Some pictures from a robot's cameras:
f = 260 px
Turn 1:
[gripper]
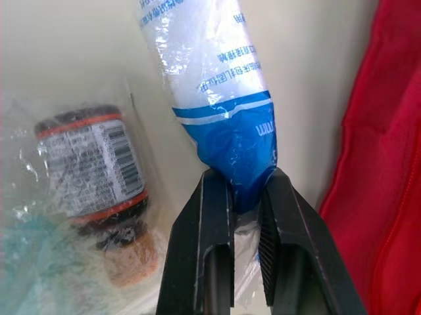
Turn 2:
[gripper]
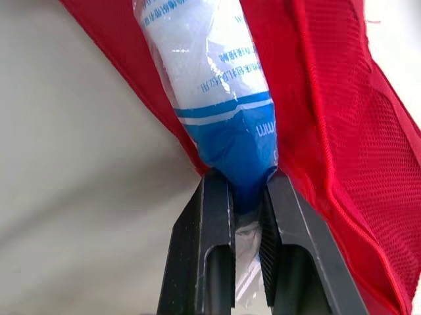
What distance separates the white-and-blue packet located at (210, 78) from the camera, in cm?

6.9

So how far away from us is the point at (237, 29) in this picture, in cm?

7.1

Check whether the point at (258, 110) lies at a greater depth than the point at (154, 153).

No.

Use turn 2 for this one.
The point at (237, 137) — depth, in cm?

7.1

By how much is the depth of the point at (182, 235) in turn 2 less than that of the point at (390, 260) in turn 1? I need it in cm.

4.2

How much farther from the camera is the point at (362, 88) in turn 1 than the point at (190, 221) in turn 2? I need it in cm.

3.8

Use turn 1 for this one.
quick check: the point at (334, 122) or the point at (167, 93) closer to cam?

point at (167, 93)

